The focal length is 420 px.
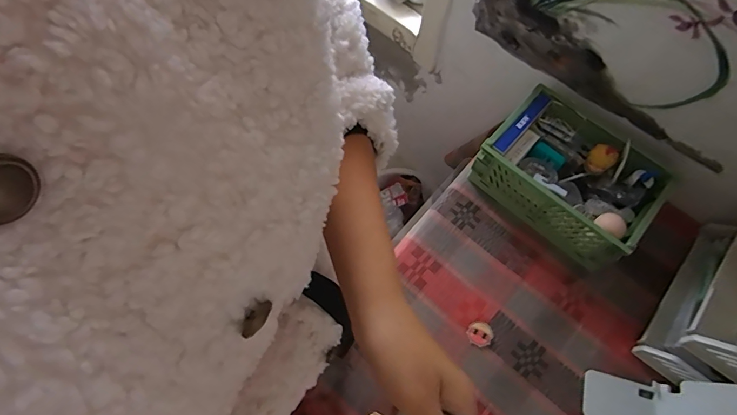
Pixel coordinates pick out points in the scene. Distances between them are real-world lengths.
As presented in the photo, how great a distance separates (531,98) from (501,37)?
11.5 centimetres

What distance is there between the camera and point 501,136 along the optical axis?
67.6 centimetres

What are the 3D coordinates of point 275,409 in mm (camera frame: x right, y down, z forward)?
(-83, 180, 374)

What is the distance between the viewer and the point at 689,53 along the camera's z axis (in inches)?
20.78

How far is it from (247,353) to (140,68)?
148 millimetres

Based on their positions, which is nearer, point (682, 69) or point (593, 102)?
point (682, 69)

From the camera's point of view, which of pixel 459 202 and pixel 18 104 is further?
pixel 459 202

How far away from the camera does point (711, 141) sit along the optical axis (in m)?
0.59

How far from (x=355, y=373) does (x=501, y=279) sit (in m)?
0.26

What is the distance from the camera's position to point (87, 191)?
0.14 metres

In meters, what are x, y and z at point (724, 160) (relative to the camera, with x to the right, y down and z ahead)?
(0.500, -0.066, 0.591)

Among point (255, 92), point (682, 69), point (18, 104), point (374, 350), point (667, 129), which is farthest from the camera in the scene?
point (667, 129)

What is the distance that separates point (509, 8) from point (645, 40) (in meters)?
0.20

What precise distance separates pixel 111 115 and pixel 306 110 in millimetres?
83

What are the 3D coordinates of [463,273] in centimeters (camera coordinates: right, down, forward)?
(14.8, 10.2, 65.7)

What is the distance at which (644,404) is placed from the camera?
0.57 metres

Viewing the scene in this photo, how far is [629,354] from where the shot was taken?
60.8 centimetres

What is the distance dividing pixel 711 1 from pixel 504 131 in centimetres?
28.6

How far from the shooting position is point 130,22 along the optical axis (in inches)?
5.23

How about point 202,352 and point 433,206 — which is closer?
point 202,352

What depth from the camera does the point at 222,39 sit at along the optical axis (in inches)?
6.51

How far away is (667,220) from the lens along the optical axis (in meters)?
0.71

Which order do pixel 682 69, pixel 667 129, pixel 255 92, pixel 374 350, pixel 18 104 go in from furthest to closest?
pixel 667 129 > pixel 682 69 > pixel 374 350 > pixel 255 92 > pixel 18 104
